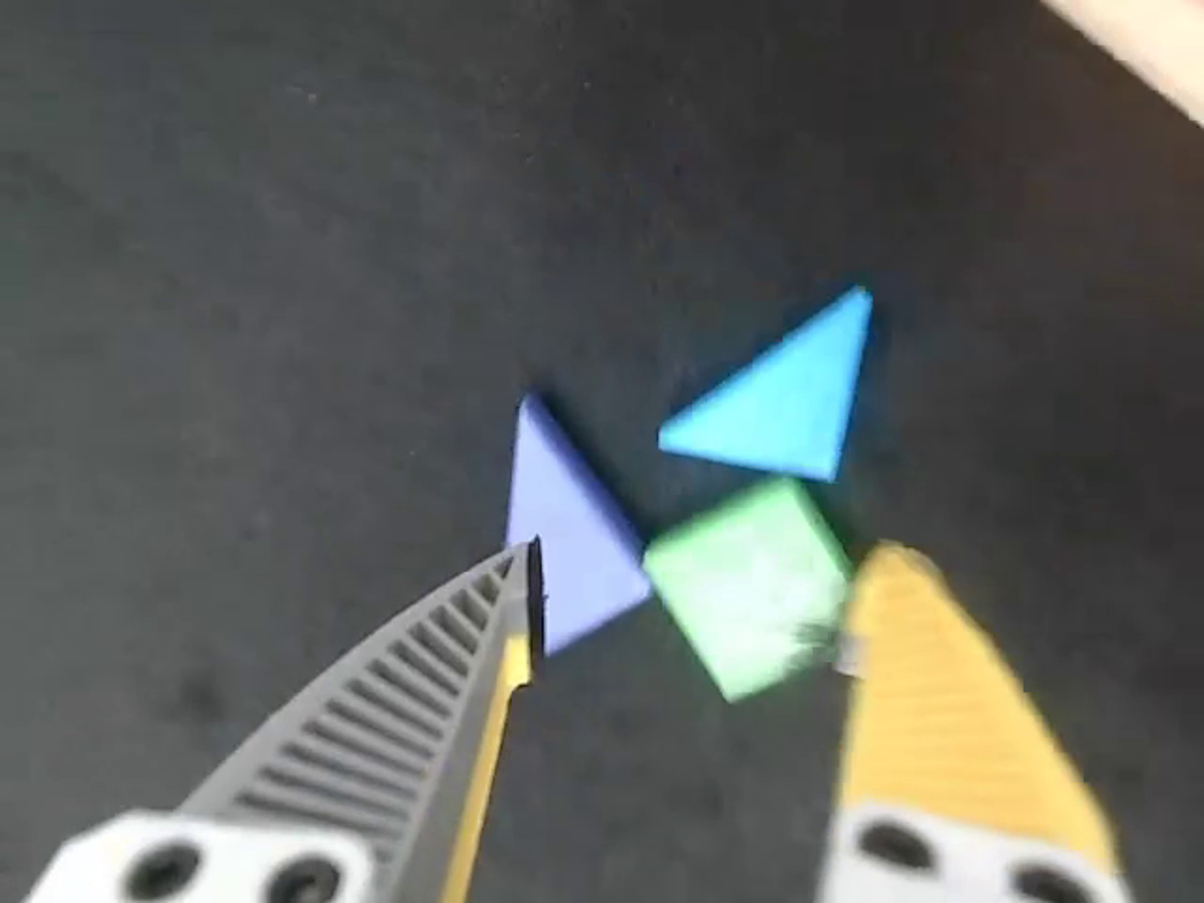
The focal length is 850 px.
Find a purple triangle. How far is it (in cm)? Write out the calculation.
Position in the image: (569, 533)
Edges: (521, 399), (603, 623)
Apparent size = sqrt((603 - 521)**2 + (623 - 399)**2) = 239 px
Physical size ~ 5.1 cm
Depth = focal length * physical size / apparent size = 850 * 5.1 / 239 = 18.1 cm
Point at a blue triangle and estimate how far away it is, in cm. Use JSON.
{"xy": [781, 399], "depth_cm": 15.7}
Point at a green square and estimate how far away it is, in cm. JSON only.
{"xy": [751, 589], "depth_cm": 16.3}
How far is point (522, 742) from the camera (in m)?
0.201
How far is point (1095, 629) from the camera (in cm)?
15.7
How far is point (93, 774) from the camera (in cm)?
25.2
